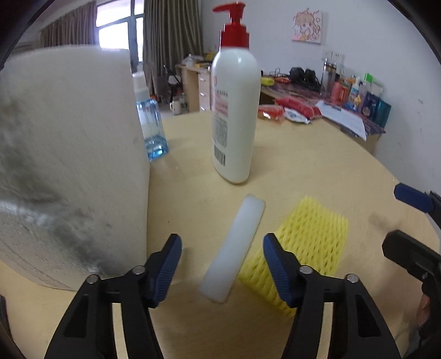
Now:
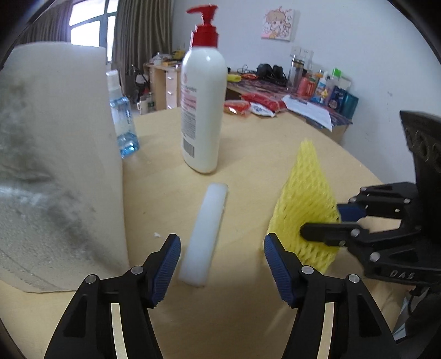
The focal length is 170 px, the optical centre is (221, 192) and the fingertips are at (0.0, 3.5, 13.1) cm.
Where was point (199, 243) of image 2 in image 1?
[224, 259]
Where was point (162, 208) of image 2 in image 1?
[187, 219]
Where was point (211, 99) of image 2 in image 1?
[243, 104]
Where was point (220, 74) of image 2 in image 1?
[252, 77]
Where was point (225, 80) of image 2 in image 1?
[259, 83]
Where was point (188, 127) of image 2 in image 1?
[219, 134]
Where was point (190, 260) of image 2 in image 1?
[213, 275]
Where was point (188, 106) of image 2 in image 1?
[218, 111]
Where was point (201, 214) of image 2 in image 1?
[229, 228]
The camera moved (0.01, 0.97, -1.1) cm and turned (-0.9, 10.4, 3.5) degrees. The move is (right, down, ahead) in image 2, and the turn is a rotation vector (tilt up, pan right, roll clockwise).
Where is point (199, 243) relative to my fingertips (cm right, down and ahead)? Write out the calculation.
In image 1: (224, 259)
Lens distortion: too large to triangulate
Depth ≈ 13.6 cm
Right of the camera ≈ -1.9 cm
Down from the camera ≈ 4.3 cm
Offset = (right, down, depth) - fingertips = (-1.9, 4.3, 13.6) - (0.0, 3.5, 13.1) = (-1.9, 0.8, 0.5) cm
Between the fingers? yes
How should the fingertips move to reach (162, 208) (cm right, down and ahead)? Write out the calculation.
In image 1: (187, 219)
Lens distortion: too large to triangulate
Depth ≈ 16.7 cm
Right of the camera ≈ -6.1 cm
Down from the camera ≈ 1.7 cm
Offset = (right, down, depth) - fingertips = (-6.1, 1.7, 16.7) - (0.0, 3.5, 13.1) = (-6.1, -1.8, 3.6) cm
Between the fingers? no
